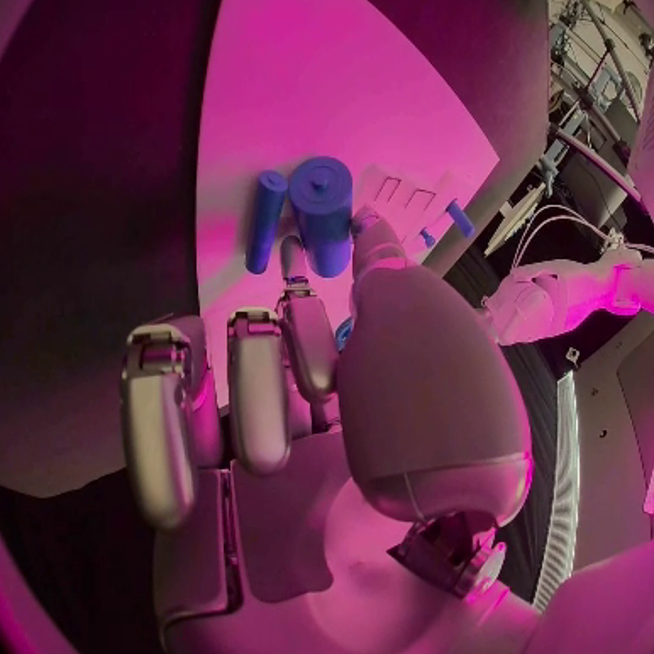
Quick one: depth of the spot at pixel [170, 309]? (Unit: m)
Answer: 0.131m
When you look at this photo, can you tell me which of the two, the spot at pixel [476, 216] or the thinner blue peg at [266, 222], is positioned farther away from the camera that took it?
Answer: The spot at pixel [476, 216]
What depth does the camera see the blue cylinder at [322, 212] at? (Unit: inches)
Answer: 4.3in
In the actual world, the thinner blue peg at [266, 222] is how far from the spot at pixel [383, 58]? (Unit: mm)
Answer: 92mm
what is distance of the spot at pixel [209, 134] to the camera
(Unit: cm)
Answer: 7.2cm
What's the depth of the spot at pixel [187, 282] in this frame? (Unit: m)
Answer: 0.125m
